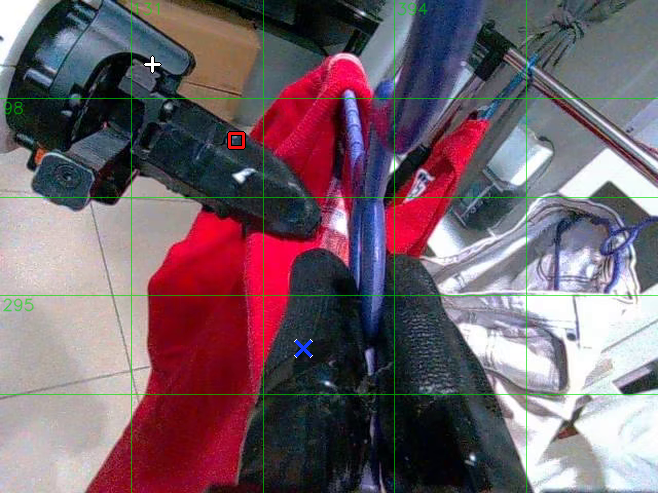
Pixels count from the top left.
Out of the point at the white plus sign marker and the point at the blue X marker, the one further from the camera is the point at the white plus sign marker.
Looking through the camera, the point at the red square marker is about 141 millimetres away.
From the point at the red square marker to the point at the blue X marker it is 97 millimetres.
